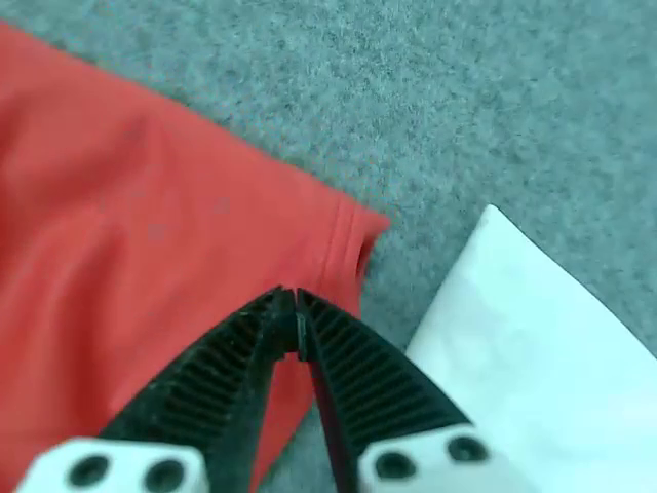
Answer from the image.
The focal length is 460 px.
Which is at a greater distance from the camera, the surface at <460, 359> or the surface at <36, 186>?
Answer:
the surface at <460, 359>
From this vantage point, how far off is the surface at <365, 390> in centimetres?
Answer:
9.4cm
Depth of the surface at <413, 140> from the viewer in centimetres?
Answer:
21.8cm
